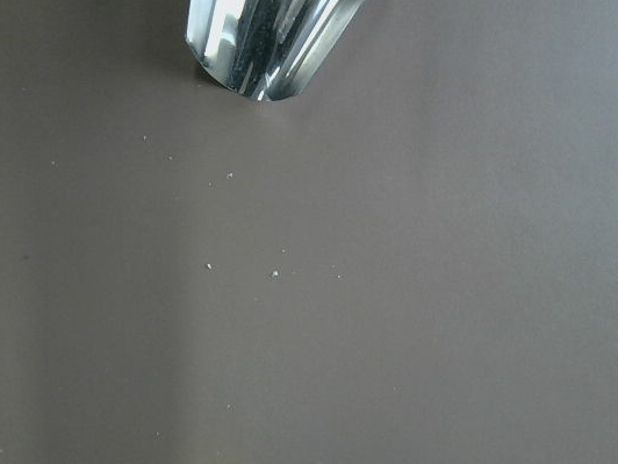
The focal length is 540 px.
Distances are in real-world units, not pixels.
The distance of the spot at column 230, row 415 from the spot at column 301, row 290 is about 0.09 m.
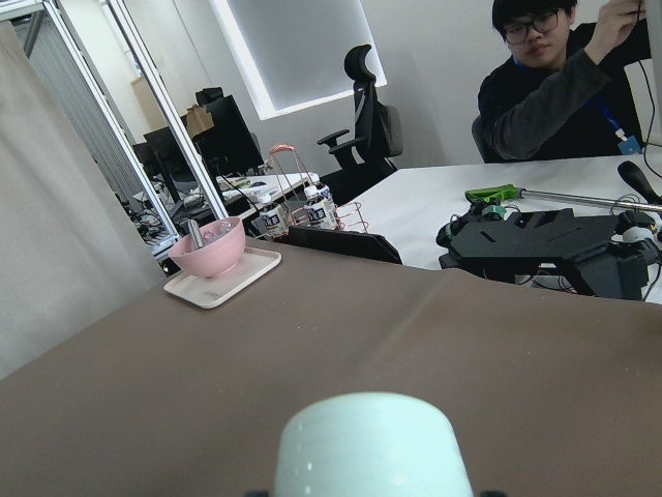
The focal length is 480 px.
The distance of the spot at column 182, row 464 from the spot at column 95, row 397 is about 0.34 m.
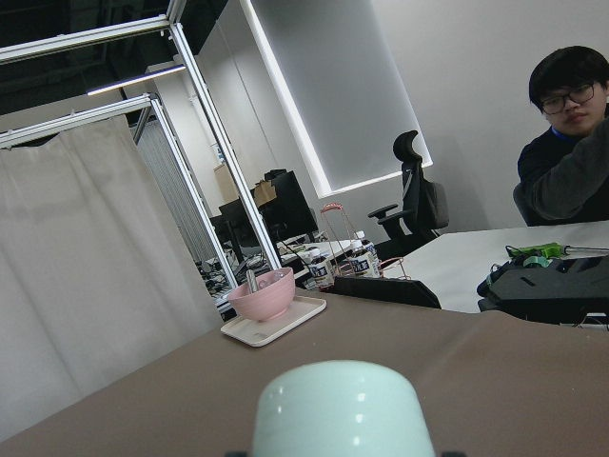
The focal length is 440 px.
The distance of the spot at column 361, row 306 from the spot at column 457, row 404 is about 0.48 m.
